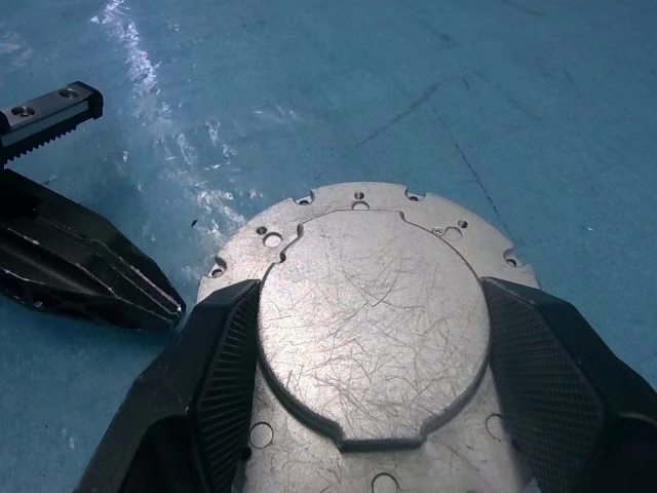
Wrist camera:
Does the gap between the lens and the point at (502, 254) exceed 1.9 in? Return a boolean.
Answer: True
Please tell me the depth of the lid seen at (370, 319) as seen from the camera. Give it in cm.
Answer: 9.7 cm
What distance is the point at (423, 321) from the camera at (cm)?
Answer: 9.6 cm
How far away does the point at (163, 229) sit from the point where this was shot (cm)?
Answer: 16.4 cm
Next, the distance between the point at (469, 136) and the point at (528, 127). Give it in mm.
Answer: 30 mm
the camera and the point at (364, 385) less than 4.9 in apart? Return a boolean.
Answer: True
